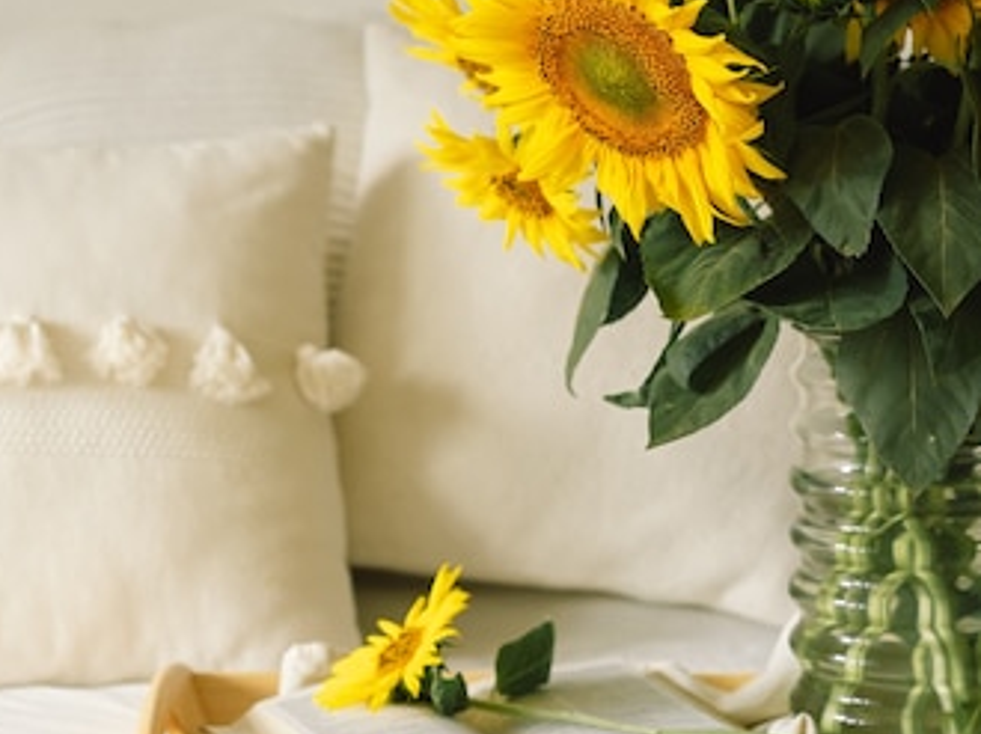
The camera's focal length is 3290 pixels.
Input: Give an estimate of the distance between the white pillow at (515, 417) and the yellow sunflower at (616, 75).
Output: 0.62 metres
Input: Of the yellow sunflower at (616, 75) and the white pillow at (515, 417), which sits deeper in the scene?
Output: the white pillow
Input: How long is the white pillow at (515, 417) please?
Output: 0.43 metres
